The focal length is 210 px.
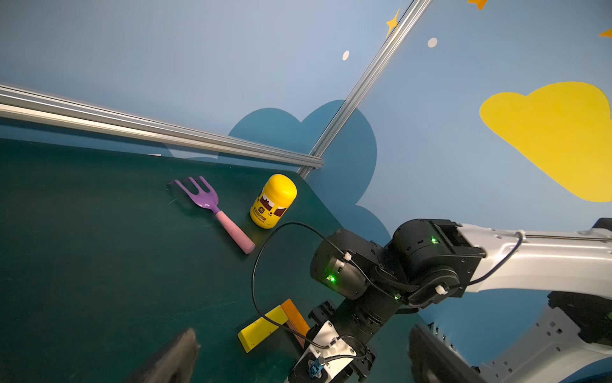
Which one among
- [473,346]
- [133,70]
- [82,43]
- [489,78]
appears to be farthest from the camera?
[473,346]

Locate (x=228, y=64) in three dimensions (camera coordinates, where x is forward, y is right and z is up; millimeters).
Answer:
(435, -152, 265)

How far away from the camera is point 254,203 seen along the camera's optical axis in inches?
19.48

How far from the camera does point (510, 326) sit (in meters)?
0.568

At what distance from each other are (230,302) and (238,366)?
0.082 m

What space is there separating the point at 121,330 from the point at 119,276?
65mm

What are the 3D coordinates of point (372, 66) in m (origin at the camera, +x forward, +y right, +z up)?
(0.688, 0.225, 0.413)

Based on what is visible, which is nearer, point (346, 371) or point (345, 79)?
point (346, 371)

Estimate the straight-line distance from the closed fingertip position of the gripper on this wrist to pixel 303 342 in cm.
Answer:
31.0

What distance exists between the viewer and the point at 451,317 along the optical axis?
2.098 feet

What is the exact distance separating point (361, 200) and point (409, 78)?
383mm

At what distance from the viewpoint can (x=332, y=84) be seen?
0.648 m

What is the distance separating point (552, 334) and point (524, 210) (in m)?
0.344

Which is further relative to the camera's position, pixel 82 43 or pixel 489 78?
pixel 489 78

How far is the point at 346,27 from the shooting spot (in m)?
0.545

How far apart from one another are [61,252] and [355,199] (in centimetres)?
70.9

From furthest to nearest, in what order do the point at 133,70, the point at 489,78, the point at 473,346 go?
the point at 473,346 > the point at 489,78 > the point at 133,70

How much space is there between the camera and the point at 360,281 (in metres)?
0.230

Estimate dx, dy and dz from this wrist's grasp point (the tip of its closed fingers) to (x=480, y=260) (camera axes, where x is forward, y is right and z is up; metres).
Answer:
(0.123, 0.182, -0.003)

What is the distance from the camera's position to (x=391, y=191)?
2.319ft

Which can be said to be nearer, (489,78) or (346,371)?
(346,371)

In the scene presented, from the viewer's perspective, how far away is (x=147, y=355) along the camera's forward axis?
0.789ft

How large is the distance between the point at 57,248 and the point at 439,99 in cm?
85.0

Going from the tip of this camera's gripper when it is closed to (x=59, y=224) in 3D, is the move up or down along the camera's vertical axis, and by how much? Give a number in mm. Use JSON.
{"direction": "up", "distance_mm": 27}

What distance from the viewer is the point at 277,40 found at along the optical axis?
460mm

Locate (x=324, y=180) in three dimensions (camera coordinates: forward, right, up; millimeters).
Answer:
(833, 87, 84)

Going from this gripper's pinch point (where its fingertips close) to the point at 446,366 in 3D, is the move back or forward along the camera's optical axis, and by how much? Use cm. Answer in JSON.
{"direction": "back", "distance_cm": 2.7}
